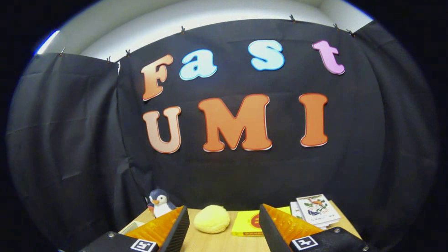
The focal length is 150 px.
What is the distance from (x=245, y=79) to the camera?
748mm

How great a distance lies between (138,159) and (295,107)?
3.593 ft

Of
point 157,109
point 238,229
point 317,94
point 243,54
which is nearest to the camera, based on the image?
point 238,229

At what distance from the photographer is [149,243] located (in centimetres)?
5.7

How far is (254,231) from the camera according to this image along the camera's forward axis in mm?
456

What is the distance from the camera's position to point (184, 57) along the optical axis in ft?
2.79

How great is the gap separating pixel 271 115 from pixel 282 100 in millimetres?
110

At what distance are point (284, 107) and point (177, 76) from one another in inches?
25.42

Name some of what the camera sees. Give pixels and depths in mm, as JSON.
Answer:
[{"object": "yellow bun", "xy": [212, 219], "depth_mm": 513}]

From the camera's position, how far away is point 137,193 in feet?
3.04

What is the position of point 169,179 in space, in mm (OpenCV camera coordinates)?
(-367, 398, 900)

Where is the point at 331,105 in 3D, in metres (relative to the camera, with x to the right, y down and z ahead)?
(0.550, -0.146, 0.626)

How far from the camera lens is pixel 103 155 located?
2.648 feet

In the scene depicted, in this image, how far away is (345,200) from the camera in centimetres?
56.9

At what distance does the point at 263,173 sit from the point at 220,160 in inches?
9.78

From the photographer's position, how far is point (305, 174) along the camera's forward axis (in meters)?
0.66

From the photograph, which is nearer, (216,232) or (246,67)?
(216,232)

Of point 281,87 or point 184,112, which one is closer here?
point 281,87
